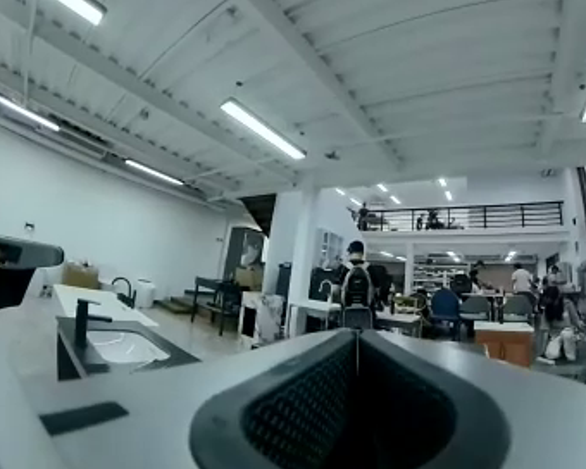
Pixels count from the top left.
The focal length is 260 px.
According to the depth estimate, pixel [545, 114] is 193 cm from the camera.
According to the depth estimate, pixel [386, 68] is 223 cm from the camera.
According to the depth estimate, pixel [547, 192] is 438 cm from the camera.
